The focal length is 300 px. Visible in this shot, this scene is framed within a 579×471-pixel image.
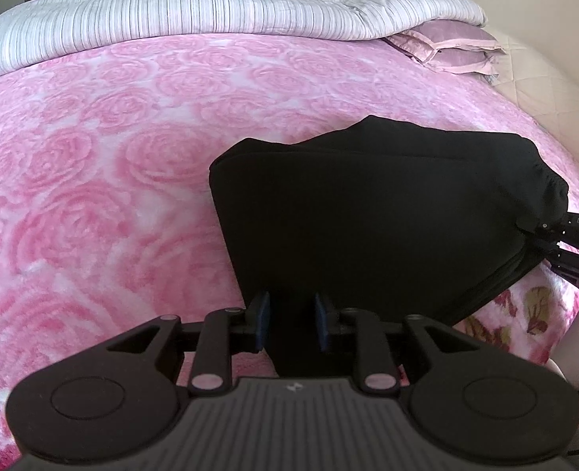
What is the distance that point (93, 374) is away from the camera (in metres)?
0.055

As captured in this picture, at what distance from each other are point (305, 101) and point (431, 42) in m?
0.654

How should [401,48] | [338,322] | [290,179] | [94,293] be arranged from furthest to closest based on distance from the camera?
[401,48] > [290,179] > [94,293] > [338,322]

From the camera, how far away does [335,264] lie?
0.598 feet

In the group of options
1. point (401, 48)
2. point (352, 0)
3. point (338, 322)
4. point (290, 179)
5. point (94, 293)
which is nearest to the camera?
point (338, 322)

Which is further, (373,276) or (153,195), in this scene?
(153,195)

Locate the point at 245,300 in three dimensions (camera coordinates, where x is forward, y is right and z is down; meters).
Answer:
(0.164, -0.025, 0.037)

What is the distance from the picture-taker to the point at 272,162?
220mm

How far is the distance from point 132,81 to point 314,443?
49.9 centimetres

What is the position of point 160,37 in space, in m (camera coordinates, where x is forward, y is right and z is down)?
(0.512, -0.296, -0.444)

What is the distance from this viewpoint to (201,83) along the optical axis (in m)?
0.392

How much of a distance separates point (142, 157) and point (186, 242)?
0.123 metres

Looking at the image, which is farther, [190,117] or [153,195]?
[190,117]

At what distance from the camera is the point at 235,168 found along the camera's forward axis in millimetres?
215

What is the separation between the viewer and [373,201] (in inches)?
8.54

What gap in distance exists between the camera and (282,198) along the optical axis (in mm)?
204

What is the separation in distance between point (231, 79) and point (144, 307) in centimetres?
38.7

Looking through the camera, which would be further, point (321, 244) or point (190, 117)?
point (190, 117)

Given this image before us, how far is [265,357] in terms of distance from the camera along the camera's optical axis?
0.150 m

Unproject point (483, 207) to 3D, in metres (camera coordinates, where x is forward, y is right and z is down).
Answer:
(0.247, 0.192, -0.026)

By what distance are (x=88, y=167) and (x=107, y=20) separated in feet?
1.639

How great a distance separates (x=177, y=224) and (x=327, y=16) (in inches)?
29.02

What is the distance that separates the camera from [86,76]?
0.376 m
